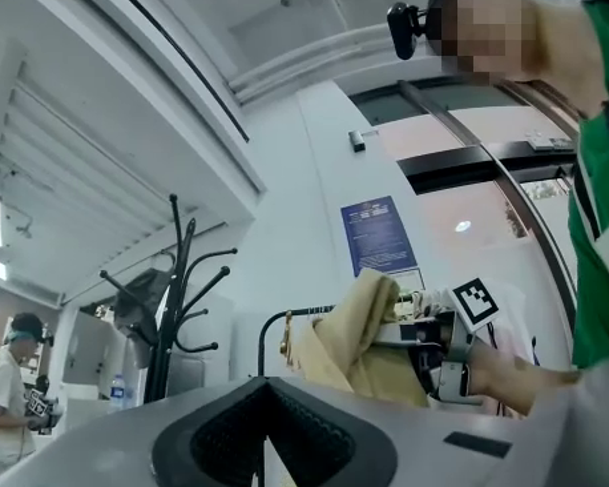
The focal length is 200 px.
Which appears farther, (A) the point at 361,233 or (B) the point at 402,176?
(B) the point at 402,176

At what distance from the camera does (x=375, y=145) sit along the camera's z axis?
1.455 metres

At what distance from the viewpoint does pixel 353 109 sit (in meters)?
1.839

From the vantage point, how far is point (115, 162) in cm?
109.0

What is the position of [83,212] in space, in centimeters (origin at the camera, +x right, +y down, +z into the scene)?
(-218.7, -44.2, 130.4)

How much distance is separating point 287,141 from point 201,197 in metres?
1.073

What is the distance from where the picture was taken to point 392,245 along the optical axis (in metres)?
1.007

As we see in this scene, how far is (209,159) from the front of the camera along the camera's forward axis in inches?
43.15

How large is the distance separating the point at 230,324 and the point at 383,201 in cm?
108.9

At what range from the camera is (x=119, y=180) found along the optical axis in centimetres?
121.3

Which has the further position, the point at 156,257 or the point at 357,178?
the point at 156,257

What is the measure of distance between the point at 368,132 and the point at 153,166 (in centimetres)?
168.0

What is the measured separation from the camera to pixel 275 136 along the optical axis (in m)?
2.059

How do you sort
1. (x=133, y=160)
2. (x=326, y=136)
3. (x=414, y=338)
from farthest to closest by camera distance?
(x=326, y=136)
(x=133, y=160)
(x=414, y=338)

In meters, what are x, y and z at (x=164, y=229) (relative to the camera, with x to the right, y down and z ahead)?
(-1.427, -0.193, 1.768)

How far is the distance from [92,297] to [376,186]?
4.352 m

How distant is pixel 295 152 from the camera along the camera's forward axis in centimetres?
175.5

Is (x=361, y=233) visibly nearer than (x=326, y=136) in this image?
Yes

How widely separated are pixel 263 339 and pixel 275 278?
17.46 inches

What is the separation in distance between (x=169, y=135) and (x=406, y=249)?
52.57 inches

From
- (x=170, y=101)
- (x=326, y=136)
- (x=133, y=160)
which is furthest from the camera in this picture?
(x=326, y=136)

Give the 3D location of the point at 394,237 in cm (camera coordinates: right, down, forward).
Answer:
(45.8, -3.8, 102.8)

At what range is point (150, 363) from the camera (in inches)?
12.57
